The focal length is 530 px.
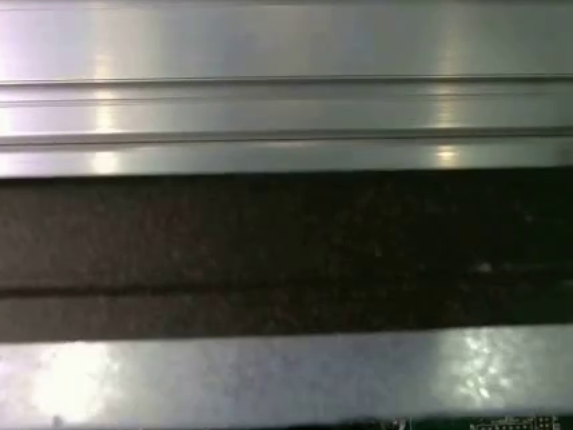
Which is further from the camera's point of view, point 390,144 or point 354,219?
point 390,144

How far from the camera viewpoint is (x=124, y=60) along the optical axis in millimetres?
211

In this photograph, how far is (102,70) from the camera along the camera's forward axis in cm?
21.0

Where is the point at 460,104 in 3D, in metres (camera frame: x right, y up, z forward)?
(0.072, 0.046, 0.219)

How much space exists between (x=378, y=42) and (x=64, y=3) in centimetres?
13.1

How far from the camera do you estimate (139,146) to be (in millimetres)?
210

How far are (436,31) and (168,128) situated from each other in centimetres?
11.9

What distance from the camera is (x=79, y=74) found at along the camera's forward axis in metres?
0.209

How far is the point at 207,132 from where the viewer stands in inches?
8.34

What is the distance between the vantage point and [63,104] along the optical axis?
20.7 cm

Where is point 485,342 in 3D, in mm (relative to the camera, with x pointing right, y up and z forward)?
(16, -10, 42)

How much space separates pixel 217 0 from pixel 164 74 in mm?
38

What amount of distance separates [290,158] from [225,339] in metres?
0.179

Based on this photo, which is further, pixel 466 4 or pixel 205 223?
pixel 466 4

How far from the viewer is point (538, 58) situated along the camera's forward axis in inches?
8.65

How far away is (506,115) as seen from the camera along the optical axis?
8.59 inches

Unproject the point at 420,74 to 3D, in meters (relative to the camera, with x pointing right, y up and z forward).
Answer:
(0.056, 0.059, 0.219)

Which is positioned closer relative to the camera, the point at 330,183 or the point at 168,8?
the point at 330,183

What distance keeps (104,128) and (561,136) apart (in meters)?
0.186

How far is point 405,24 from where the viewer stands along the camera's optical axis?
0.220 metres

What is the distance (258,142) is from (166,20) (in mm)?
63
